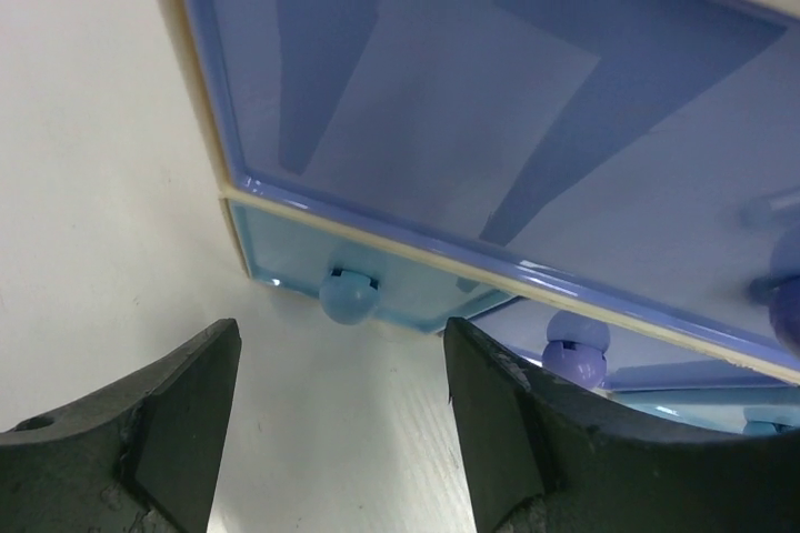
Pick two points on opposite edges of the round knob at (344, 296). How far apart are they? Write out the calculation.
Actual span ≈ 1.9 cm
Edges: (319, 290), (378, 305)
Span in the image = √((378 − 319)² + (305 − 290)²) = 61 px
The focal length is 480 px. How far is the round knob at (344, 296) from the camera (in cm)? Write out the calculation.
Depth = focal length × actual span ÷ span in the image = 480 × 1.9 ÷ 61 = 15.0 cm
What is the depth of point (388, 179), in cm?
9.7
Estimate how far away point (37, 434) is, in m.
0.064
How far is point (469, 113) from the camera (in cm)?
7.6
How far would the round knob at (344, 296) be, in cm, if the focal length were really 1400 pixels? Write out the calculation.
Depth = focal length × actual span ÷ span in the image = 1400 × 1.9 ÷ 61 = 43.6 cm
